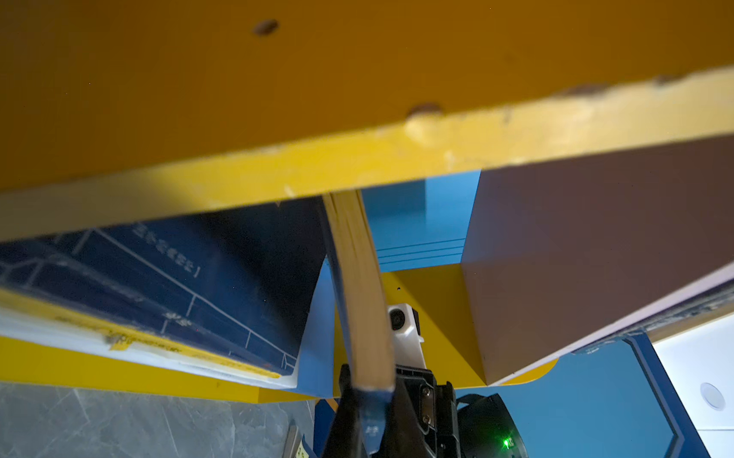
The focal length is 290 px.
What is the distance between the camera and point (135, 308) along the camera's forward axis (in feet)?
0.363

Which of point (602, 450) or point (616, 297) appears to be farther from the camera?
point (602, 450)

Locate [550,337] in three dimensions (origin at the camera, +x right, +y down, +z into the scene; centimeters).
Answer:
(14.0, 7.8, 21.7)

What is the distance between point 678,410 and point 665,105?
106.1 centimetres

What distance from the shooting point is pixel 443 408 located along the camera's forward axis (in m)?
0.257

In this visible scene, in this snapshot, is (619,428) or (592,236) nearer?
(592,236)

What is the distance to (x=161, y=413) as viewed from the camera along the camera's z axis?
0.331 m

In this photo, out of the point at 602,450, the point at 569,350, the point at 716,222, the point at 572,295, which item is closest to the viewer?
the point at 716,222

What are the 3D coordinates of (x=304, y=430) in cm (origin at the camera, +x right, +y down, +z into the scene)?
(-15.0, 45.3, 69.5)

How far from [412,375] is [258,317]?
14.5cm

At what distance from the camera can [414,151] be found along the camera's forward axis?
46 mm

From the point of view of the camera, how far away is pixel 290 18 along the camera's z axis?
65 mm

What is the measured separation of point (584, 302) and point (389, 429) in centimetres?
15.5

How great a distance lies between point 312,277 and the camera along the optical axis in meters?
0.252

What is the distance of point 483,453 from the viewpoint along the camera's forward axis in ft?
0.926

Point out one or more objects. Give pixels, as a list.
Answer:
- top navy book (364, 316)

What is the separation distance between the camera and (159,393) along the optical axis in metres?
0.322

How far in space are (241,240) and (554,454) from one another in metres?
0.908
